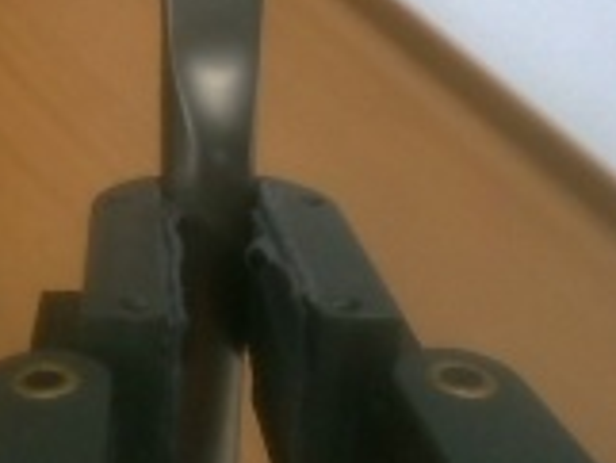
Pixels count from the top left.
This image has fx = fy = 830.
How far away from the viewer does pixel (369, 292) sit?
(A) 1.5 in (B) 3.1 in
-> B
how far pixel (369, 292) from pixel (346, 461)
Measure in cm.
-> 1.5 cm
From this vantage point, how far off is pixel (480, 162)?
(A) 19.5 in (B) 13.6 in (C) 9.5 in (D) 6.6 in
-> C
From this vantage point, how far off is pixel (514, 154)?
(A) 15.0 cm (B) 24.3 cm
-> B
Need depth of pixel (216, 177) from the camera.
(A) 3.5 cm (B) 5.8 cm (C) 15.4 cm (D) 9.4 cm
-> D
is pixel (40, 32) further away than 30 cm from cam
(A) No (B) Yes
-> A
